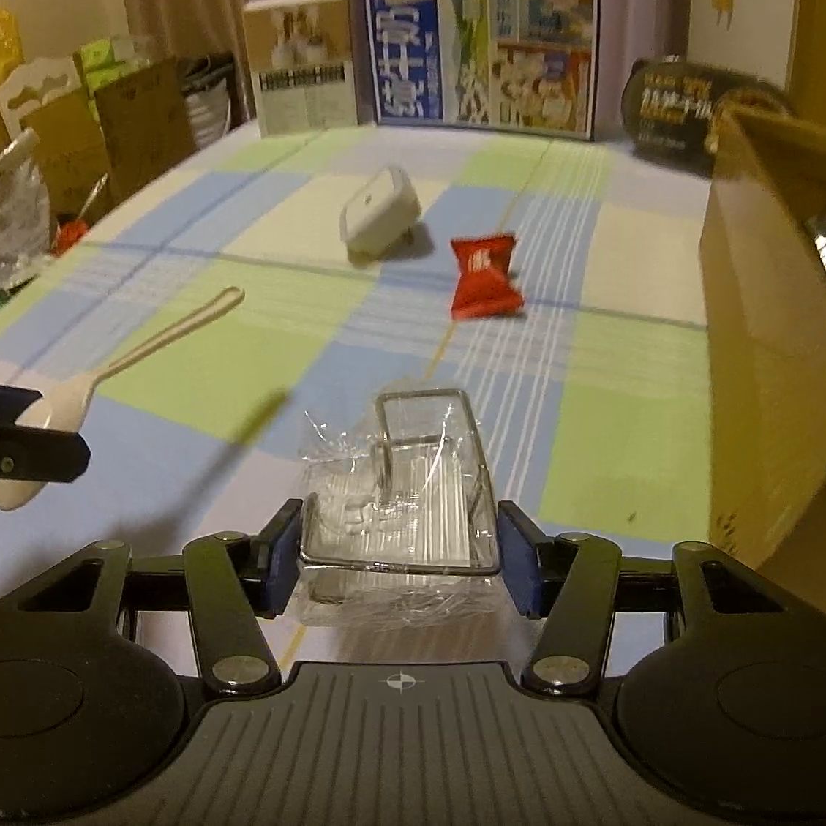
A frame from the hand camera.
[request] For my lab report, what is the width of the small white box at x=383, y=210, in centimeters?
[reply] ~6.5 cm
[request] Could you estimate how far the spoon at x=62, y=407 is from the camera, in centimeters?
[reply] ~18.0 cm
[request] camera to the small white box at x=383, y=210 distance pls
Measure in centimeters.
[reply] ~37.8 cm
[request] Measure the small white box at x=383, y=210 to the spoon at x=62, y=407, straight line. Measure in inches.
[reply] ~10.4 in
